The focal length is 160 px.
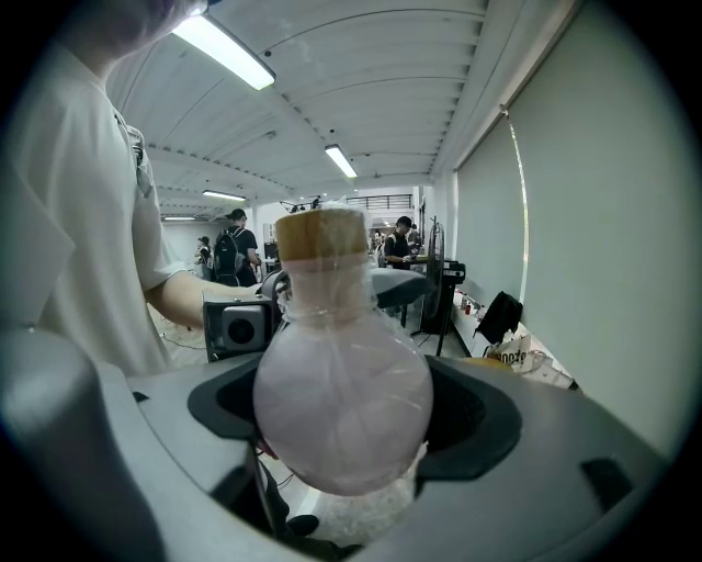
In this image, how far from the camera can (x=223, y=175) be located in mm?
2849

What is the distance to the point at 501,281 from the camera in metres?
1.446

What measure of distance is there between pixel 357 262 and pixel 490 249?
2362 mm

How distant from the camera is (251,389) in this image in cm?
7.2

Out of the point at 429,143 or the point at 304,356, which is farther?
the point at 429,143

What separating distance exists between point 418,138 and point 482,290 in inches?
100.34

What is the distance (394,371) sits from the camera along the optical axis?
7.2 centimetres

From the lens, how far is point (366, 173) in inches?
148.75

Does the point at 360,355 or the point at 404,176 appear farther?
the point at 404,176

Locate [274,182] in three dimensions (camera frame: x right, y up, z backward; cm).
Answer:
(-202.9, 253.7, -392.7)

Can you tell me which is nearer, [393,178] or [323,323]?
[323,323]

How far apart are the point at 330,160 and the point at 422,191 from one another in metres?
2.802

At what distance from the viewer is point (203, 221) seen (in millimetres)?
4843

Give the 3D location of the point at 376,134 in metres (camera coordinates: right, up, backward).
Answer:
(0.423, 2.235, -2.128)

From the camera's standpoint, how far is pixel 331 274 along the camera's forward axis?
2.94 inches

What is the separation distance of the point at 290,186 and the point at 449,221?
4233 millimetres

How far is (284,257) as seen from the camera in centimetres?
7.8

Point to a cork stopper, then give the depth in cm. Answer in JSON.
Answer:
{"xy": [320, 235], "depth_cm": 7.2}
